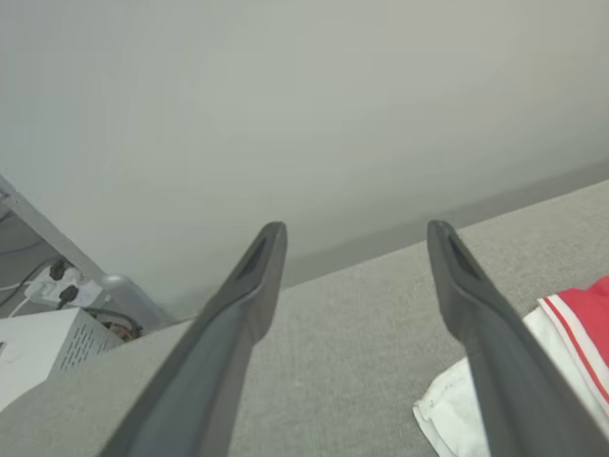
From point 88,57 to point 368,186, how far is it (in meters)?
0.356

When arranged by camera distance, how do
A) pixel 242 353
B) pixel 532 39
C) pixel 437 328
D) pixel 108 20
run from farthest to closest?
1. pixel 532 39
2. pixel 108 20
3. pixel 437 328
4. pixel 242 353

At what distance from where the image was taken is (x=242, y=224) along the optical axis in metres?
0.531

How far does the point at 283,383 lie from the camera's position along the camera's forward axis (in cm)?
27.3

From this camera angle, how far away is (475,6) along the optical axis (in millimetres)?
344

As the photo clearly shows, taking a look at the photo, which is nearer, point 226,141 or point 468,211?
point 226,141

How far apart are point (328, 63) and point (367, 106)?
0.072m

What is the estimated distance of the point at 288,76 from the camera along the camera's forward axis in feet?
1.251

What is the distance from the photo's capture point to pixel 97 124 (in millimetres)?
398

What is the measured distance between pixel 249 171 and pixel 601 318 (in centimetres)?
39.1

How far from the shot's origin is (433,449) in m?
0.215

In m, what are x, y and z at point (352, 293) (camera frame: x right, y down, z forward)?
(0.044, 0.058, 0.319)

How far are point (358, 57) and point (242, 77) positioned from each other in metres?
0.127

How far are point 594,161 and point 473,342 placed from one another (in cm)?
65.2

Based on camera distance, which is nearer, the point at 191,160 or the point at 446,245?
the point at 446,245

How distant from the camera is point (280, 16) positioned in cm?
33.7

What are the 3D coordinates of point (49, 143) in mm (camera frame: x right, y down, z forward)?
(-279, -94, 407)

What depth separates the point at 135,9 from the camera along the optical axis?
323 mm

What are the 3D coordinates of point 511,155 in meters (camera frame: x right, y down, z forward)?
(0.311, -0.109, 0.498)

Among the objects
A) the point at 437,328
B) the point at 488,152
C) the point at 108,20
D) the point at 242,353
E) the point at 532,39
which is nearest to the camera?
the point at 242,353

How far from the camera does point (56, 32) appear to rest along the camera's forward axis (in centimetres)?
33.0

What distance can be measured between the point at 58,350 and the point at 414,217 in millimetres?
614

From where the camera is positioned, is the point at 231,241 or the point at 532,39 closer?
the point at 532,39
